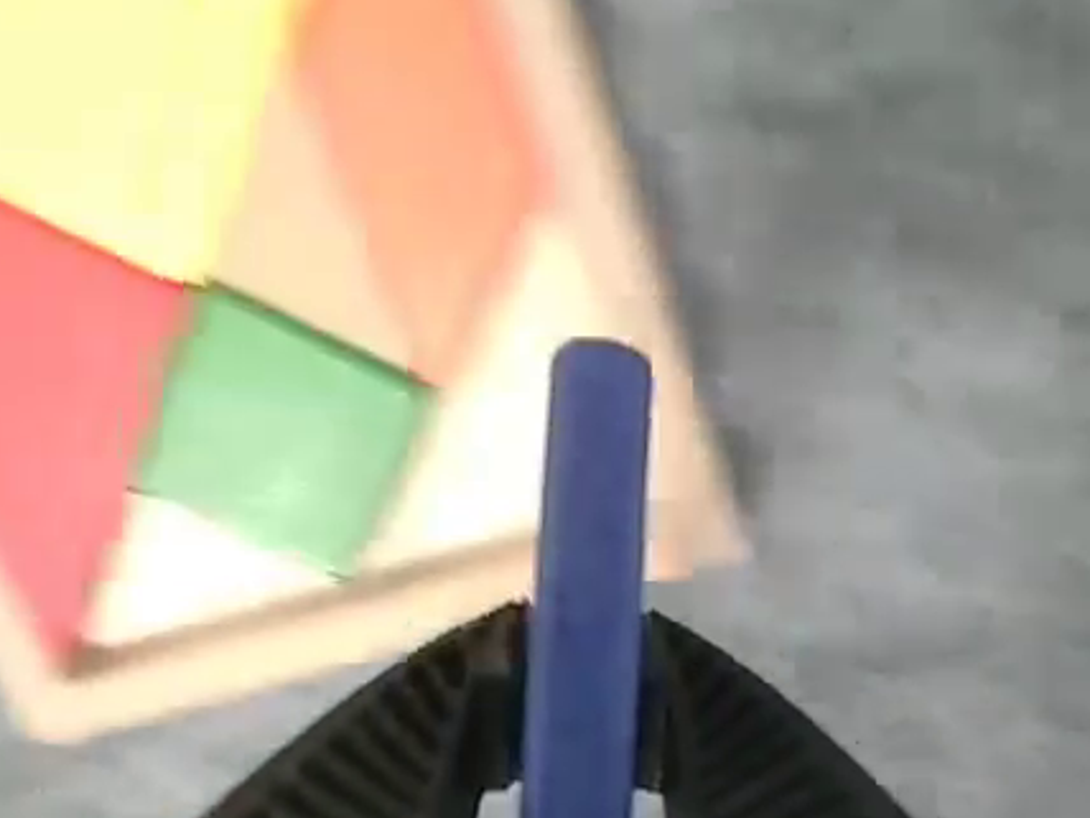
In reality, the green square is 3.6 cm wide.
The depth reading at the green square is 17.6 cm.
